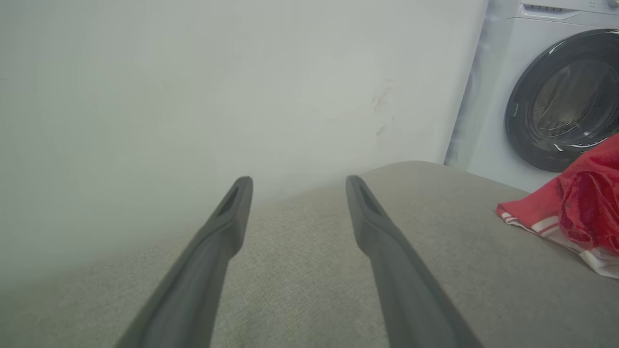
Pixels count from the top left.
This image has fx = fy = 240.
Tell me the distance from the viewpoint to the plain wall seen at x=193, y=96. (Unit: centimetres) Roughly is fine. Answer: 39 centimetres
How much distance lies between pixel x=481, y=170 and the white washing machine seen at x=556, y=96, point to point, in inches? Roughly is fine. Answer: 14 inches
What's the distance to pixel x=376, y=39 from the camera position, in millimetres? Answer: 585 millimetres
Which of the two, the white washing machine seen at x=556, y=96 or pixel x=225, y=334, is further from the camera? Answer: the white washing machine seen at x=556, y=96
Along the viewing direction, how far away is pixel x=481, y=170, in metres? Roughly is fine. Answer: 0.94 metres
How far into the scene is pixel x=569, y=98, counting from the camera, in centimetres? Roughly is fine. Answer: 78 centimetres
